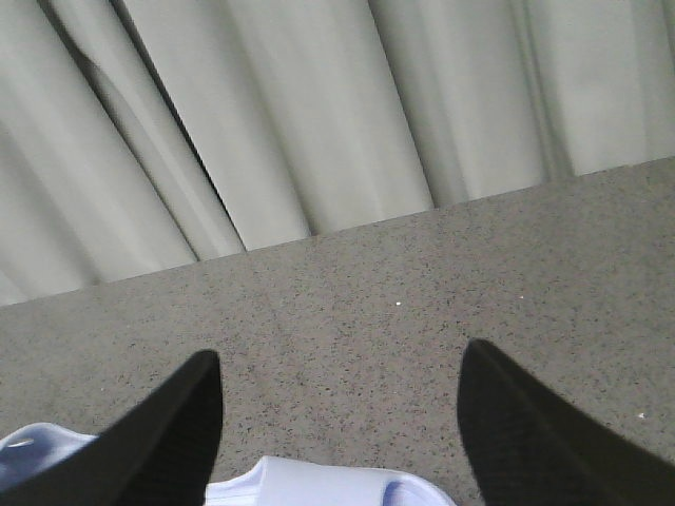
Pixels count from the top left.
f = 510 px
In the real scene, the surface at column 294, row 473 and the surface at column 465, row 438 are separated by twenty-five centimetres, point to point.
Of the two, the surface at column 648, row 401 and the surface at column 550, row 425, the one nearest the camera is the surface at column 550, row 425.
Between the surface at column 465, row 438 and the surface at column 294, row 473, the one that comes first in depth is the surface at column 465, row 438.
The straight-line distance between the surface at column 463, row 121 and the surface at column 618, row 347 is thirty-one centimetres.
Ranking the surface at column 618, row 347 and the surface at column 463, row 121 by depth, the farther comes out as the surface at column 463, row 121.
